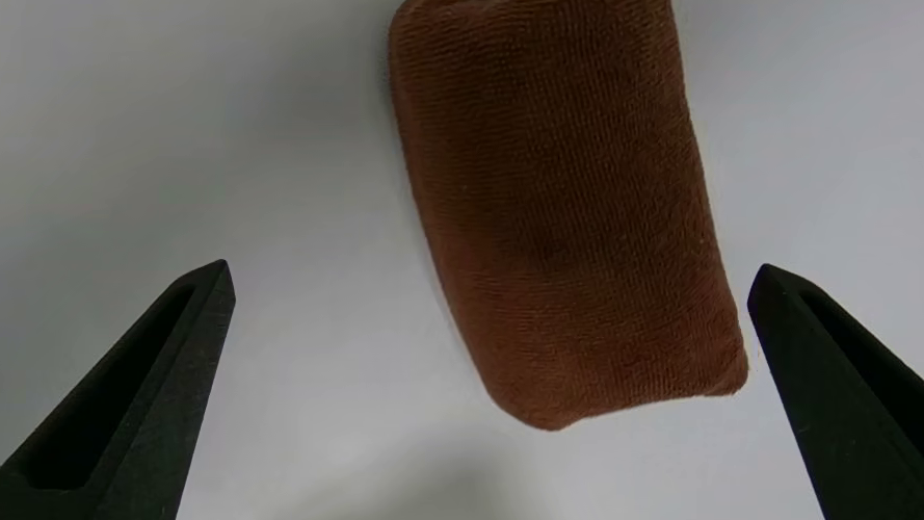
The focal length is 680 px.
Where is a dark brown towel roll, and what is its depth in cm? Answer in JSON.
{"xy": [533, 55], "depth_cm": 14.7}
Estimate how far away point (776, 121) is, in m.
0.22
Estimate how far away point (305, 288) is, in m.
0.21
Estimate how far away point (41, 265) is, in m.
0.19
